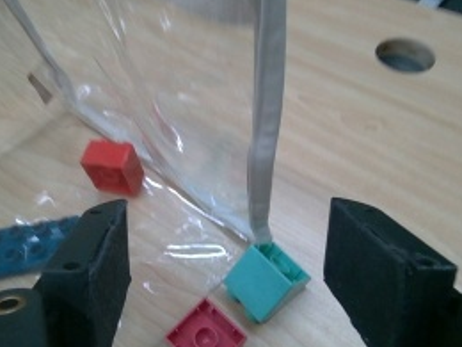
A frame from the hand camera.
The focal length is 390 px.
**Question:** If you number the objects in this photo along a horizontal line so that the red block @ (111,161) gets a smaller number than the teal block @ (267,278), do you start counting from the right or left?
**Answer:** Left.

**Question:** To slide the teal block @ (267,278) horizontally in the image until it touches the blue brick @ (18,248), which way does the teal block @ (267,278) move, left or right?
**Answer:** Left.

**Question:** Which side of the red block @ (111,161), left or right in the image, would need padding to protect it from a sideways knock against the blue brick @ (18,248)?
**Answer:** Left.

